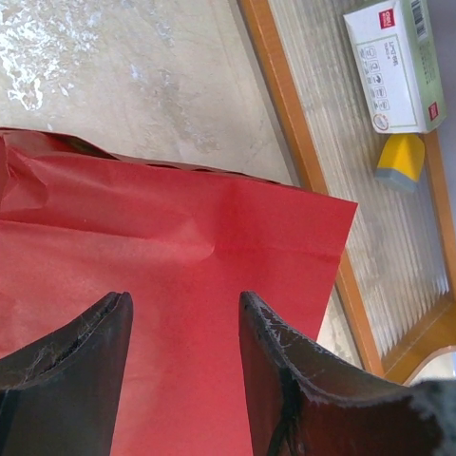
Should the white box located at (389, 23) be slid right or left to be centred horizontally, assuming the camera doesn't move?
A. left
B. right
A

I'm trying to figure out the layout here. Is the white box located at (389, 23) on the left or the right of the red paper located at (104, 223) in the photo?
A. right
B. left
A

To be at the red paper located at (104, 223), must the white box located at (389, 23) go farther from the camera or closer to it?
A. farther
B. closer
B

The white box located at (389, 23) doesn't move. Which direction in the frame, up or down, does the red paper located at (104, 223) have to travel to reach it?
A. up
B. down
A

